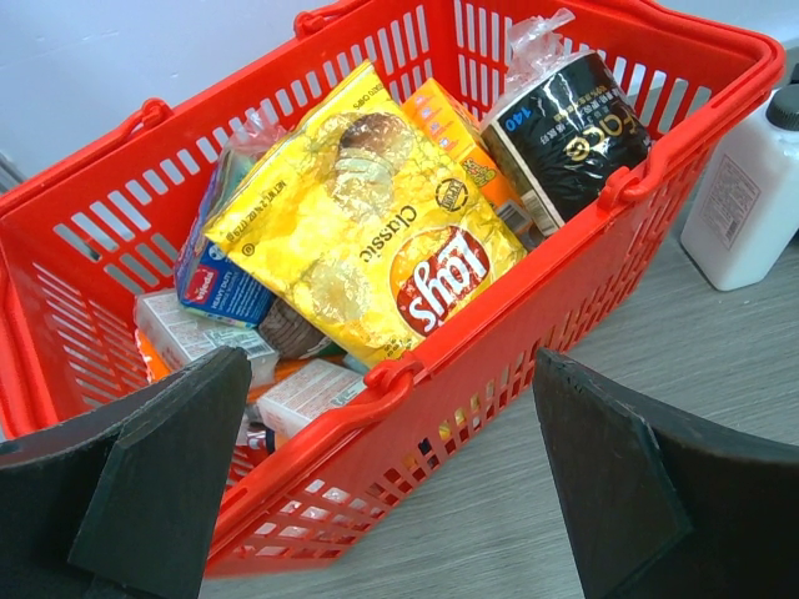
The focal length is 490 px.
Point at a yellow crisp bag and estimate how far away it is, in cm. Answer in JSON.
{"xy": [356, 219], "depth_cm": 35.7}
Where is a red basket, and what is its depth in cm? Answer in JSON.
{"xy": [93, 231], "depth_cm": 38.8}
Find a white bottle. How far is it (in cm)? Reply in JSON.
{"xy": [742, 224], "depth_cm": 39.3}
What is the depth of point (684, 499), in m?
0.073
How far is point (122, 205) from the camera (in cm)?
40.1
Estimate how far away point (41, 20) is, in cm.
48.4
